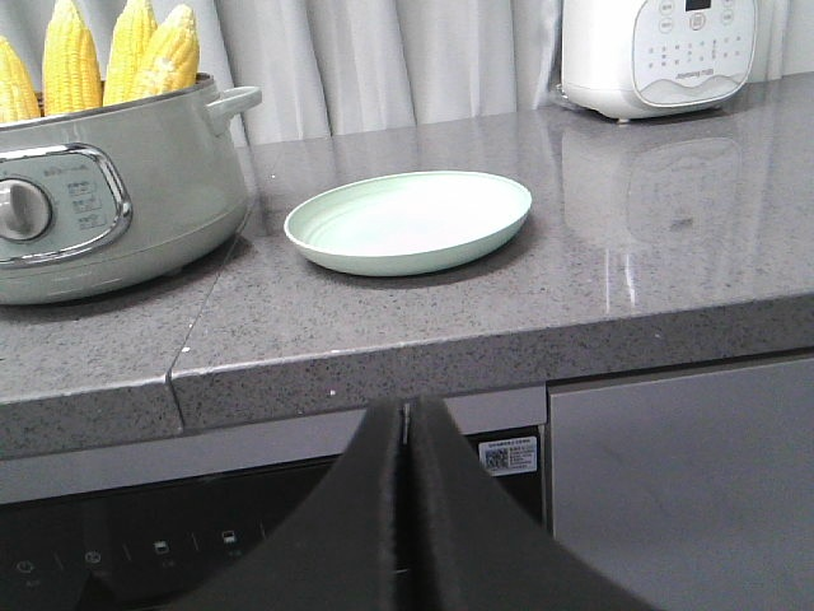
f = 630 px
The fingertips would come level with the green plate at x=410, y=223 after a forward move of 423 millimeters.
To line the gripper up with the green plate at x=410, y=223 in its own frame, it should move 7 millimeters right and 72 millimeters down.
